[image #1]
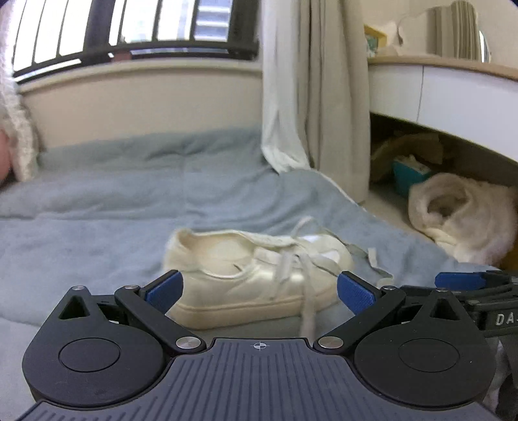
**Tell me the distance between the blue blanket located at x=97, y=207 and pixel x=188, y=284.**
Straight line: 35.0 cm.

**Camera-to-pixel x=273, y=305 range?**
The camera is 23.1 cm from pixel x=273, y=305.

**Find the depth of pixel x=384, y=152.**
Depth: 70.0 cm.

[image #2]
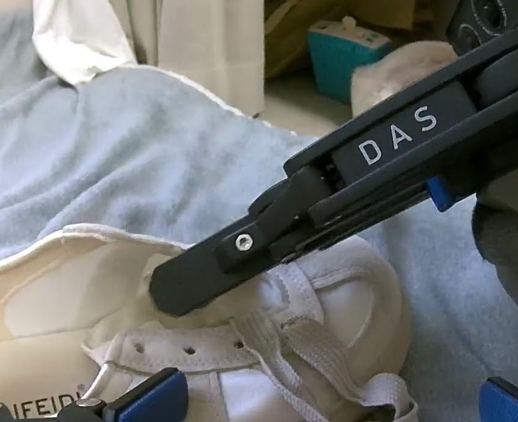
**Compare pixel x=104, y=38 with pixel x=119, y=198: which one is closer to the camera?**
Pixel x=119, y=198 sits closer.

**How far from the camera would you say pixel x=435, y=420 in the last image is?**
Around 20.0 cm.

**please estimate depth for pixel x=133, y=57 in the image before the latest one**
Somewhere near 60.4 cm.

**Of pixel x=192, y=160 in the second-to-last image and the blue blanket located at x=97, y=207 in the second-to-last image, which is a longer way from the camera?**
Pixel x=192, y=160 in the second-to-last image is deeper.

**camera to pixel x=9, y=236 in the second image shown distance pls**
Its depth is about 27.7 cm.

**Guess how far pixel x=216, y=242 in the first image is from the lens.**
24.5 cm, roughly.

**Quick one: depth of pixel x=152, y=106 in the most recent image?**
About 48.3 cm from the camera.

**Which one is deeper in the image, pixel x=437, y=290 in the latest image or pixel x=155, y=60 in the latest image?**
Pixel x=155, y=60 in the latest image.

